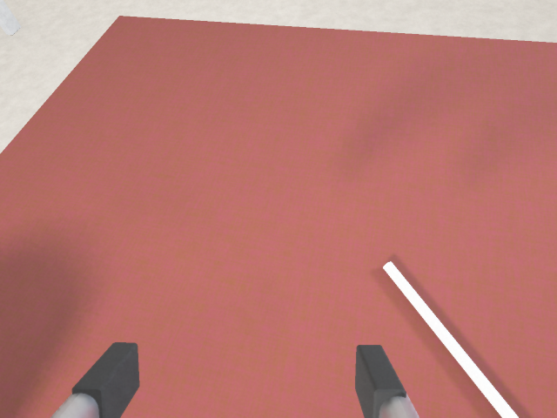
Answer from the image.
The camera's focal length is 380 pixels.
The distance from the camera to the spot at (114, 335) comes out to 23cm.
The spot at (166, 410) lies at a distance from the spot at (43, 155) of about 24cm.
Along the camera's viewing axis, the spot at (340, 347) is 22cm out.
Of the spot at (45, 28) and the spot at (263, 185), nearest the camera position is the spot at (263, 185).
The spot at (43, 155) sits 33cm from the camera.
By my estimate, the spot at (166, 410) is 21cm from the camera.
The vector from the spot at (263, 185) to the spot at (86, 178) has a length of 15cm.
The distance from the camera to the spot at (86, 178) comes out to 31cm.
